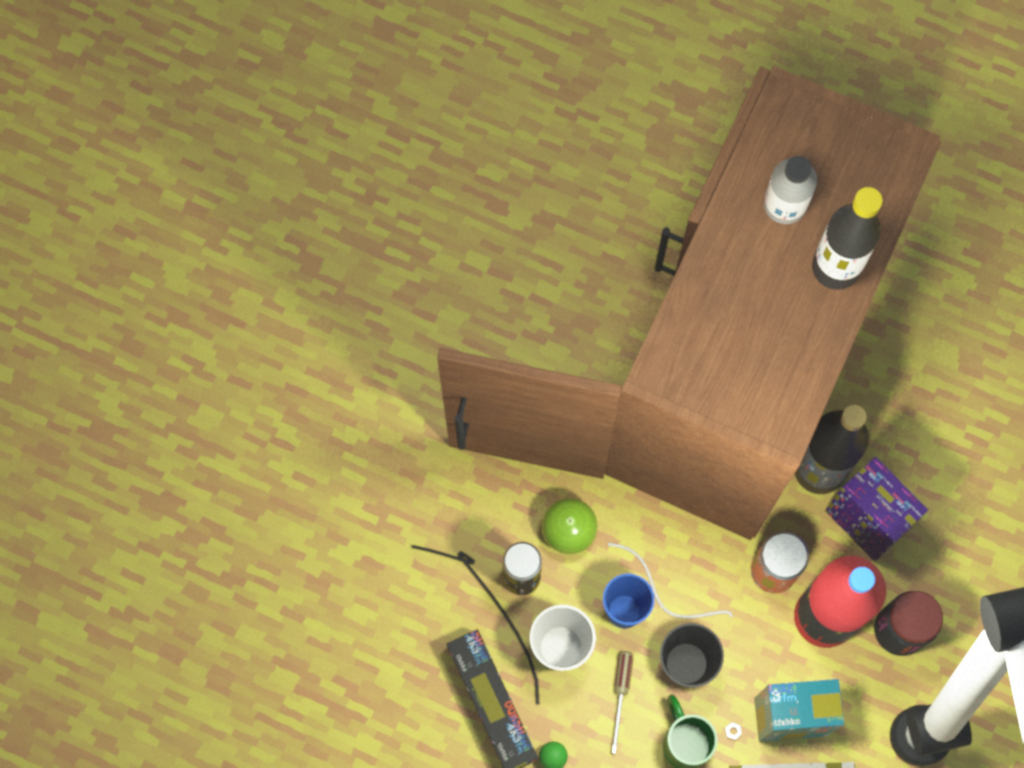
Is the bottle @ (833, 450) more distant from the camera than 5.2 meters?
No
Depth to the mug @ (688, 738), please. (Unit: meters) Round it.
2.7
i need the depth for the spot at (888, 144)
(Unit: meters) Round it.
2.5
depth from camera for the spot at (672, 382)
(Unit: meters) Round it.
2.4
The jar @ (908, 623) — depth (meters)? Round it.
2.7
